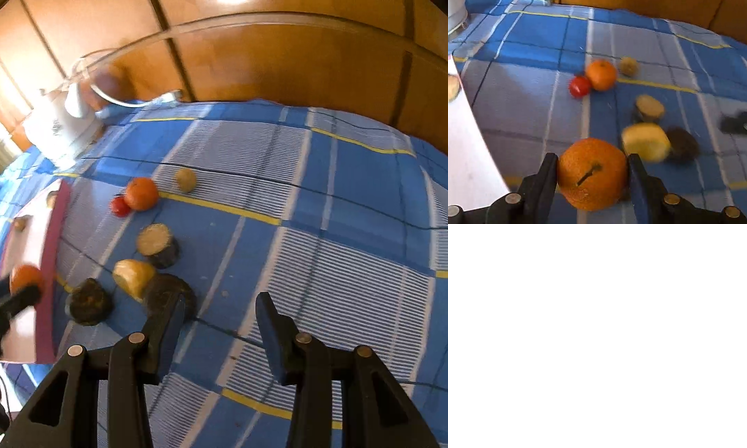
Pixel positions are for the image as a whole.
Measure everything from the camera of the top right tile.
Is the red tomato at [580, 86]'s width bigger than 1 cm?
Yes.

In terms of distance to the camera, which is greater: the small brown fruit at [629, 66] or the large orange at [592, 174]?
The small brown fruit, I'd say.

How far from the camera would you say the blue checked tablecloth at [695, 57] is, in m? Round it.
0.36 m or so.

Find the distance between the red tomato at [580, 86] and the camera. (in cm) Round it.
I'd say 24 cm.

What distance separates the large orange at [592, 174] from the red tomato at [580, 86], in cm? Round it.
About 16 cm.

